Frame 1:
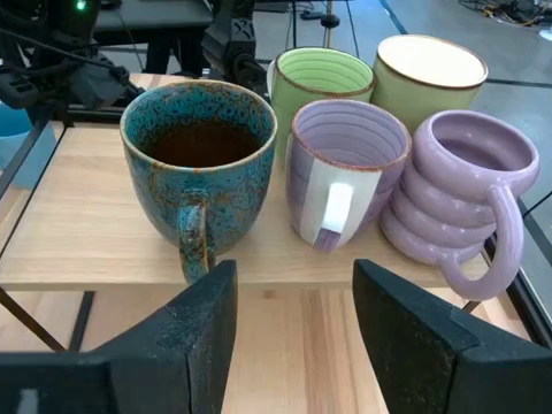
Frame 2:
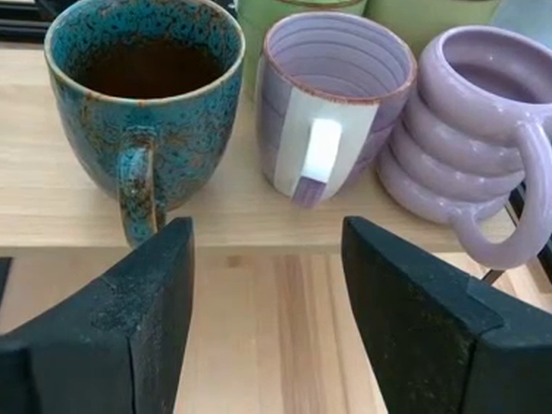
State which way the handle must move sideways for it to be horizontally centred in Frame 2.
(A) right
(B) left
(A) right
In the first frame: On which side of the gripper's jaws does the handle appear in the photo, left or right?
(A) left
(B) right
(B) right
